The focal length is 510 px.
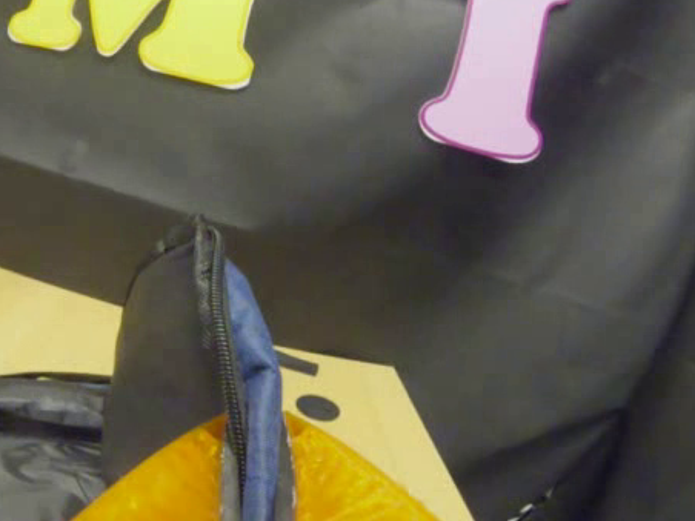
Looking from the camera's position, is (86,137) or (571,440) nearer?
(86,137)

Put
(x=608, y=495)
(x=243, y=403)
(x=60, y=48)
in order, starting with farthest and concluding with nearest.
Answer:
(x=608, y=495) > (x=60, y=48) > (x=243, y=403)

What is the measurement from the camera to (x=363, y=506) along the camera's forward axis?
0.094 meters

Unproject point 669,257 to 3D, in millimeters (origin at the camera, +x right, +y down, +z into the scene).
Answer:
(486, 3, 640)

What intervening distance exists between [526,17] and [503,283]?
0.388 metres

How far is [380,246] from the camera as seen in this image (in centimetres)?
64.1

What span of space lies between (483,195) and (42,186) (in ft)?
1.876

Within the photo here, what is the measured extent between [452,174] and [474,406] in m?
0.393

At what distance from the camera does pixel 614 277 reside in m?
0.653

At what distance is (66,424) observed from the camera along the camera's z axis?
1.181ft

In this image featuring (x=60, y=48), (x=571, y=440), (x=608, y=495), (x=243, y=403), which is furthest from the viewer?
(x=571, y=440)

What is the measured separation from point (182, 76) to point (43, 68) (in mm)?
197

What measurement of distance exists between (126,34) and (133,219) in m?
0.272

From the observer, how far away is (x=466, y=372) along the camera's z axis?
27.92 inches

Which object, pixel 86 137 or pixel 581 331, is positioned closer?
pixel 86 137

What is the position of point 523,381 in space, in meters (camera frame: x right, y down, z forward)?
(0.271, 0.204, 0.709)

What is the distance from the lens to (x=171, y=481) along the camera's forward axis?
97 millimetres

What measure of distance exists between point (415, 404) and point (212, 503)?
0.681m

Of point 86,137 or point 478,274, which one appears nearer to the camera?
point 86,137

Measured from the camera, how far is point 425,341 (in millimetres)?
700

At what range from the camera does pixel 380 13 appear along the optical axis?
54.1cm

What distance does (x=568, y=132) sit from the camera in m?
0.592

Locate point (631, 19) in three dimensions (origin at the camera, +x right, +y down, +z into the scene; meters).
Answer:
(0.417, -0.360, 0.546)
